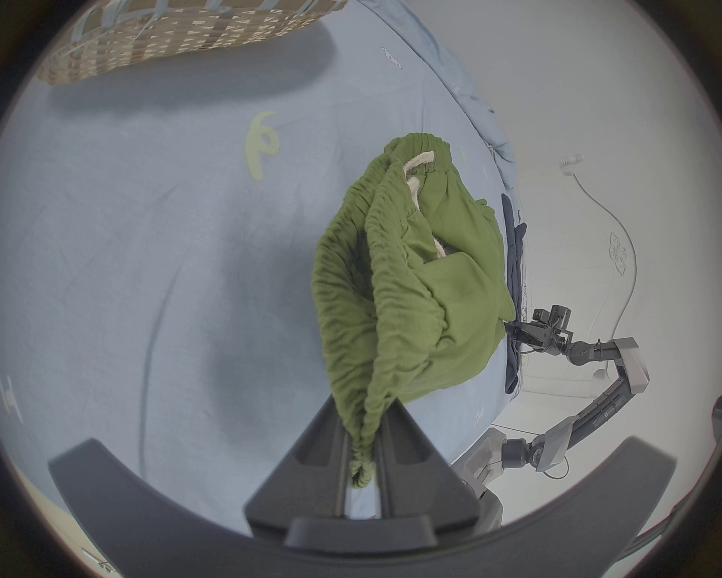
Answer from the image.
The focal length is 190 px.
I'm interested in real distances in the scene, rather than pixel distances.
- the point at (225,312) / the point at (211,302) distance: 8 millimetres
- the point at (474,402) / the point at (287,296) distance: 370 millimetres
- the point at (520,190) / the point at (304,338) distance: 1534 millimetres
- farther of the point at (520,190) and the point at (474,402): the point at (520,190)
